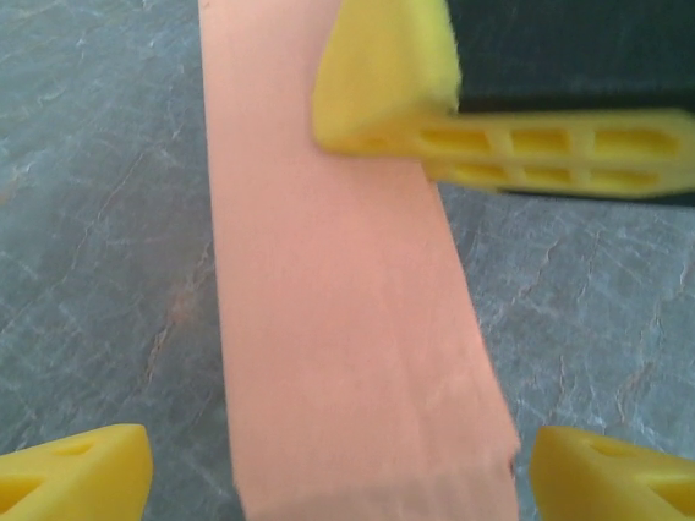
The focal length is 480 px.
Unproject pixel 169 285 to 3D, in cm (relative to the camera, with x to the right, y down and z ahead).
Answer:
(-7.3, 1.0, 19.5)

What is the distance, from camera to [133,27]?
0.905ft

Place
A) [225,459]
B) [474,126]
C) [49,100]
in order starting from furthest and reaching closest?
[49,100] > [225,459] > [474,126]

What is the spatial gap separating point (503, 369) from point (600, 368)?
4.1cm

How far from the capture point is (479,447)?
64mm

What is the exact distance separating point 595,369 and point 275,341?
0.551 feet

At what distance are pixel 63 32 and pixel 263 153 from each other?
25.1 cm

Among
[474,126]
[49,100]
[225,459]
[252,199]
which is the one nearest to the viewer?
[474,126]

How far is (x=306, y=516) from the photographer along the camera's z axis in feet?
0.21

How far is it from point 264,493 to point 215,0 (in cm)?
11.0

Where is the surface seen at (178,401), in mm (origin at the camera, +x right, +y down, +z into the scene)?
(-62, 51, 172)

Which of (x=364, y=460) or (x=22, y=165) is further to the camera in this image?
(x=22, y=165)

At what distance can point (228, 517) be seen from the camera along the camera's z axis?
155 mm

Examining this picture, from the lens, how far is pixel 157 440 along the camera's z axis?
0.16m

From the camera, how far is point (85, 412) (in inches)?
6.55

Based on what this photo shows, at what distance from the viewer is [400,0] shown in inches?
2.56

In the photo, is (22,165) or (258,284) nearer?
(258,284)

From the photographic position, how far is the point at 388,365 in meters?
0.07

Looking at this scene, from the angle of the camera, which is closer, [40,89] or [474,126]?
[474,126]

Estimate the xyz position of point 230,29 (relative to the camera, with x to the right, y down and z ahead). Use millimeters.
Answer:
(-27, -53, 111)

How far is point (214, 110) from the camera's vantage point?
0.327 ft

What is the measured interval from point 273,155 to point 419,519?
66 millimetres

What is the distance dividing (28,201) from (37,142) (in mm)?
36
